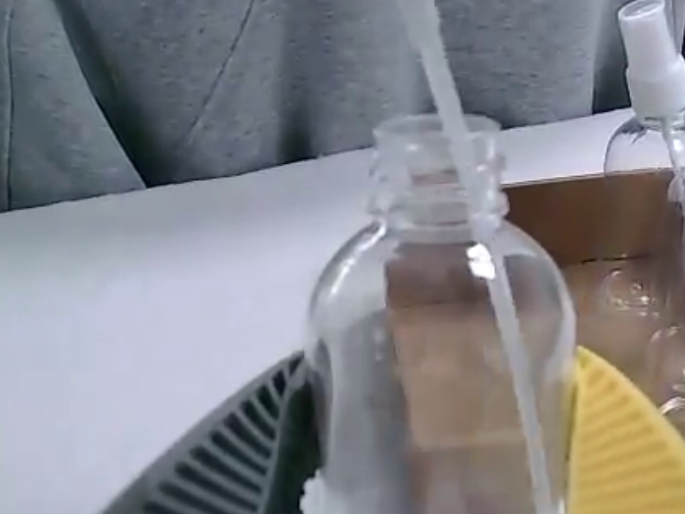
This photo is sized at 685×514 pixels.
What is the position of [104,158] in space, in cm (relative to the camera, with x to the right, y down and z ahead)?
(-11.4, -4.8, 36.4)

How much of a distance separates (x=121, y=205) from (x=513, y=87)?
21.4cm

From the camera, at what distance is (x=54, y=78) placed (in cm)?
33.3

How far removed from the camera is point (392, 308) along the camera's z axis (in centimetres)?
9.6

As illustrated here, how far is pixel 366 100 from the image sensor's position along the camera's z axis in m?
0.395

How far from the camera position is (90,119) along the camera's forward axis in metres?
0.348

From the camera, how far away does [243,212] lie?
36.7cm

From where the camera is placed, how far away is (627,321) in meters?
0.293

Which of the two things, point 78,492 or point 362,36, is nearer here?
point 78,492

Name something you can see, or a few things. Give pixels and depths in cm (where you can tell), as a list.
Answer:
- clear bottle [441,313]
- worktop [83,313]: 32.6 cm

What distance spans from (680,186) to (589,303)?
0.078 m

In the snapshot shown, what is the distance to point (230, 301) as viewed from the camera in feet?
1.067

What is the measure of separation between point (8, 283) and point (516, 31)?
10.68 inches

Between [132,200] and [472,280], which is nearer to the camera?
[472,280]

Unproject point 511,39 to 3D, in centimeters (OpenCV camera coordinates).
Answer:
(8.8, -11.3, 37.4)

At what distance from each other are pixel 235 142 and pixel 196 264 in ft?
0.236

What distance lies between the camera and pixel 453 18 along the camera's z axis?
0.366m

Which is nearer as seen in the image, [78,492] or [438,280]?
[438,280]
